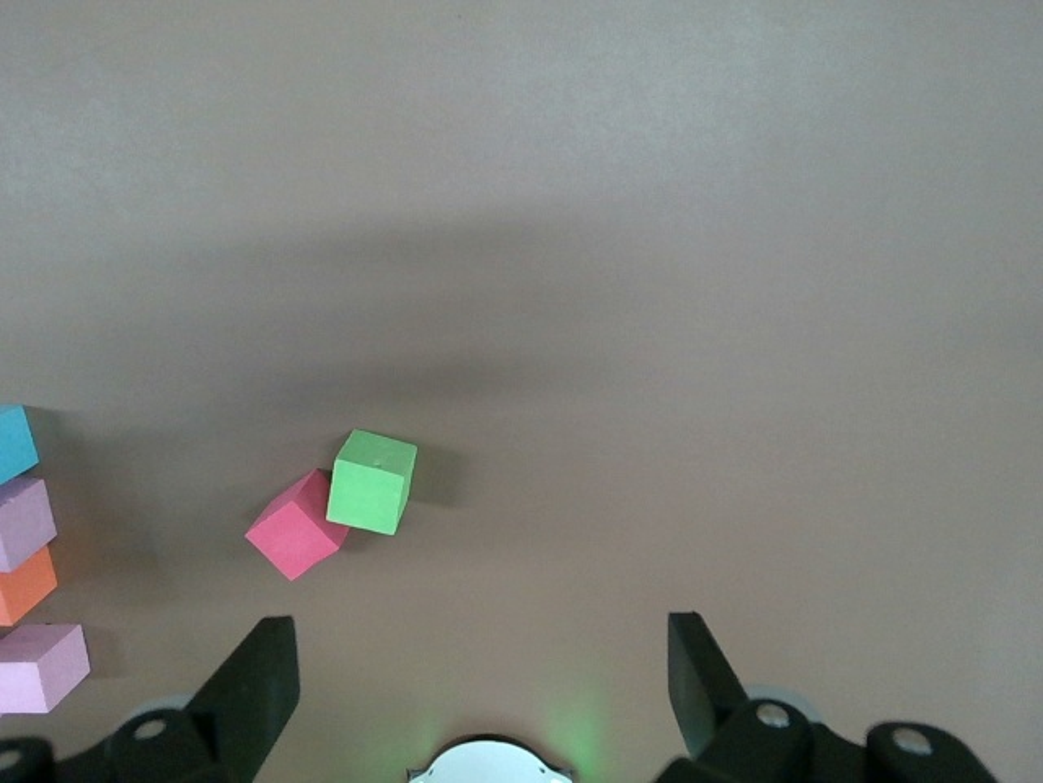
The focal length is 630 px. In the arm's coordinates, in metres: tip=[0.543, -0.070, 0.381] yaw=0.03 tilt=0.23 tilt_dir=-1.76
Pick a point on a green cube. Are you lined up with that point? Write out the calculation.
Green cube: at (375, 482)
Going straight down, the gripper lands at: (531, 309)
Offset right in the image ≈ -0.128 m
Offset up in the image ≈ -0.131 m
Image right, in the arm's axes = (cos(yaw), sin(yaw)) = (cos(0.03), sin(0.03)) = (1.000, 0.030)
Image up, in the arm's axes = (-sin(yaw), cos(yaw)) = (-0.030, 1.000)
Move = offset right × image right + offset up × image up = -0.128 × (1.000, 0.030) + (-0.131) × (-0.030, 1.000) = (-0.124, -0.135) m
New position = tip + move = (0.543, -0.070) + (-0.124, -0.135) = (0.419, -0.205) m
Distance to move = √((-0.124)² + (-0.135)²) = 0.183 m
Lined up (within 0.02 m)? 0.183 ≥ 0.02, so no
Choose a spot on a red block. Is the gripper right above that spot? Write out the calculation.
Red block: at (297, 526)
Going straight down, the gripper lands at: (531, 309)
Offset right in the image ≈ -0.199 m
Offset up in the image ≈ -0.174 m
Image right, in the arm's axes = (cos(yaw), sin(yaw)) = (cos(0.03), sin(0.03)) = (1.000, 0.030)
Image up, in the arm's axes = (-sin(yaw), cos(yaw)) = (-0.030, 1.000)
Move = offset right × image right + offset up × image up = -0.199 × (1.000, 0.030) + (-0.174) × (-0.030, 1.000) = (-0.194, -0.180) m
New position = tip + move = (0.543, -0.070) + (-0.194, -0.180) = (0.349, -0.250) m
Distance to move = √((-0.194)² + (-0.180)²) = 0.265 m
Lined up (within 0.02 m)? 0.265 ≥ 0.02, so no
